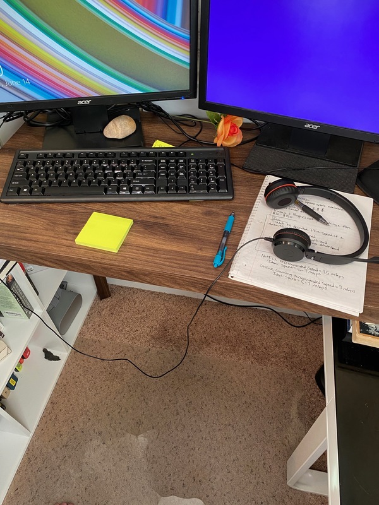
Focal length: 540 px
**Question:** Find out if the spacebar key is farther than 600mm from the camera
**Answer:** yes

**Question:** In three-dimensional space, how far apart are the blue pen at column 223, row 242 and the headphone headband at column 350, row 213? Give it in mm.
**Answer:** 246mm

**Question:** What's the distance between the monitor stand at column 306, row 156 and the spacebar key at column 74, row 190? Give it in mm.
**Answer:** 460mm

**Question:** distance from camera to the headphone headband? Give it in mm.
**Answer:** 983mm

